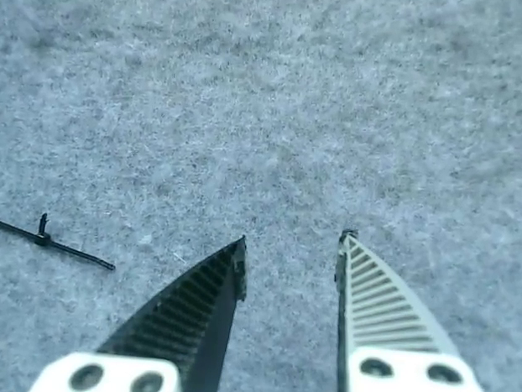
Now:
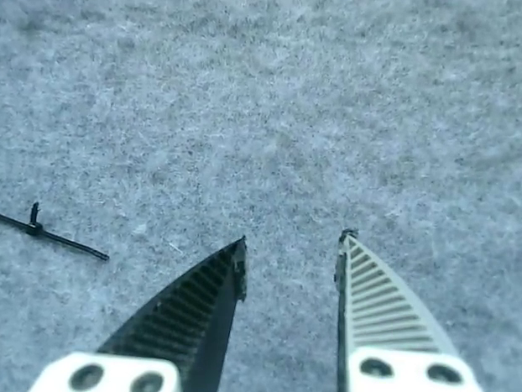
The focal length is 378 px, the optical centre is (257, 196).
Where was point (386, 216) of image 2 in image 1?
[384, 228]
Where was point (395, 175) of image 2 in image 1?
[392, 188]
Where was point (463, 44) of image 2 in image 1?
[457, 62]
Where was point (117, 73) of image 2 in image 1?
[125, 89]
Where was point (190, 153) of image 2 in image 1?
[194, 166]
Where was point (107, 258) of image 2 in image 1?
[113, 267]
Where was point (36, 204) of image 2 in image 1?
[45, 215]
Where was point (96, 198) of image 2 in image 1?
[102, 209]
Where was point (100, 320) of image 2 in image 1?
[105, 328]
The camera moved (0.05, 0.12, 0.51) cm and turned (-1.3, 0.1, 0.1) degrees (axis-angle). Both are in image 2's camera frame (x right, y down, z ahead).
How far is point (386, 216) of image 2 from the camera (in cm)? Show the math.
Match in image 1: (384, 228)
Lens distortion: small
With the camera's turn undone = (384, 228) rotated by (1.3, -0.1, -0.1) degrees = (383, 219)
Parallax in x = 383 - 386 = -3 px, too small to triangulate
Depth ≈ 14.8 cm
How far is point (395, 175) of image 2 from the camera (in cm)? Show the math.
Match in image 1: (392, 188)
Lens distortion: small
With the camera's turn undone = (392, 188) rotated by (1.3, -0.1, -0.1) degrees = (391, 179)
Parallax in x = 391 - 395 = -4 px, too small to triangulate
Depth ≈ 14.8 cm
